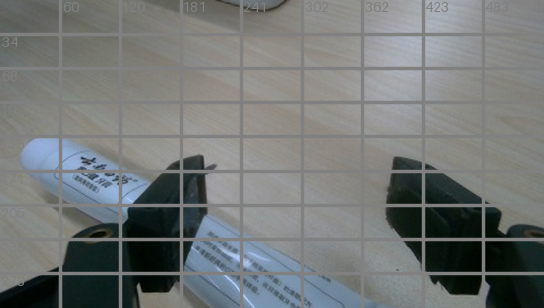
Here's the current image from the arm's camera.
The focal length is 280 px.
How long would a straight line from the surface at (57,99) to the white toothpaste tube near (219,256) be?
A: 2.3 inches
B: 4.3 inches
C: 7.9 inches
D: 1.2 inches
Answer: C
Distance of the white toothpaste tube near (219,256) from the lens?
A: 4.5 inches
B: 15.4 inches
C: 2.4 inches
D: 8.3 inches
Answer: A
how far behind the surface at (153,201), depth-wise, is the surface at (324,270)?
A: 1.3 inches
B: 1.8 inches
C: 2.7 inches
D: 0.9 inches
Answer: C
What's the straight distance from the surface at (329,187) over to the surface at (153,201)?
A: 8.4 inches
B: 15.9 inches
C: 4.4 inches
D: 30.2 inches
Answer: C
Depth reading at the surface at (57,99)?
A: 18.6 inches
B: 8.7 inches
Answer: B
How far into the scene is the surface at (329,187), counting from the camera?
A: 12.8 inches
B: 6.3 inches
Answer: B
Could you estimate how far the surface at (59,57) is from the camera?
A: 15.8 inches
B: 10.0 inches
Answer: B
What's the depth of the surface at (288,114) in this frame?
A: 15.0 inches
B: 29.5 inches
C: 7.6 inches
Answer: C
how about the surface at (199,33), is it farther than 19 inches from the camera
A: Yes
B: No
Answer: B
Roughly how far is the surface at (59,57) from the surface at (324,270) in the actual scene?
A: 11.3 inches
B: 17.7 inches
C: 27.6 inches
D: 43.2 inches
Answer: A
